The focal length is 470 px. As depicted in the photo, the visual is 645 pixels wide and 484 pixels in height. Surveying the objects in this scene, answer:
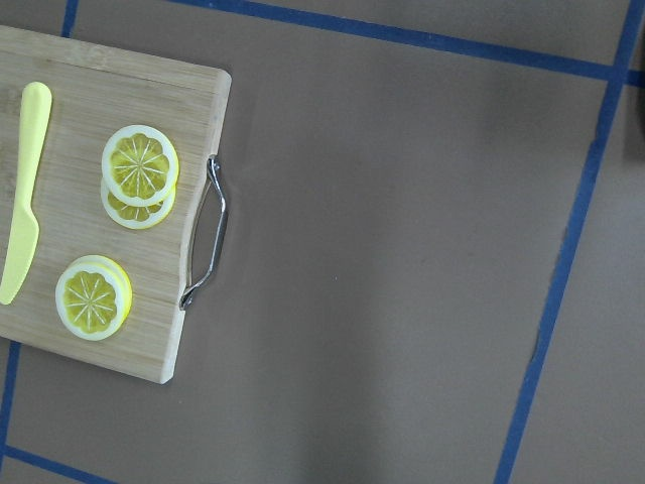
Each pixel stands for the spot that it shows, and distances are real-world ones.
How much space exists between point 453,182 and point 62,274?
0.297 m

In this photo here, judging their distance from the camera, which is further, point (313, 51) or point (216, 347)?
point (216, 347)

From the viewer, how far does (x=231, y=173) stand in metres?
0.352

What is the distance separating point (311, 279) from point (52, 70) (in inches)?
9.89

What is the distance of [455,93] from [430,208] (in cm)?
8.1

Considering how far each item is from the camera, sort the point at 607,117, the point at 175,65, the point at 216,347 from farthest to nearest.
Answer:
1. the point at 216,347
2. the point at 175,65
3. the point at 607,117

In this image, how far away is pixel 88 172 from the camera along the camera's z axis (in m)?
0.351

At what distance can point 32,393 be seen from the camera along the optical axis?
1.281ft

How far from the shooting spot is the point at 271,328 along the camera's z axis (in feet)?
1.168

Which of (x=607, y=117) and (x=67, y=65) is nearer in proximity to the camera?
(x=607, y=117)

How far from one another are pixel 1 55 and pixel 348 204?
29.0 cm

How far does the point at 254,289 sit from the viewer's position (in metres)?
0.356

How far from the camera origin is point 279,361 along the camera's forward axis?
0.357m

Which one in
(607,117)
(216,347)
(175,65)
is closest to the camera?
(607,117)

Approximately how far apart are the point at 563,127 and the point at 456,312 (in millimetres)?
146

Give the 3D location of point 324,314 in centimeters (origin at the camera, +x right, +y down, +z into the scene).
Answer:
(0.0, 5.5, 34.9)

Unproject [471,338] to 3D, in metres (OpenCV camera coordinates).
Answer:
(0.106, 0.070, 0.335)

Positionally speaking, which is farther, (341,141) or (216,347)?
(216,347)

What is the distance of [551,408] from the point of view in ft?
1.082

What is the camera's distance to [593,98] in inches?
12.24

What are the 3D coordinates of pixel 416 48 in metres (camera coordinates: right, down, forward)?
(0.065, -0.134, 0.325)

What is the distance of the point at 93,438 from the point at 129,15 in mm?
339

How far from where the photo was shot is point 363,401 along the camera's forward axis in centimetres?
35.0
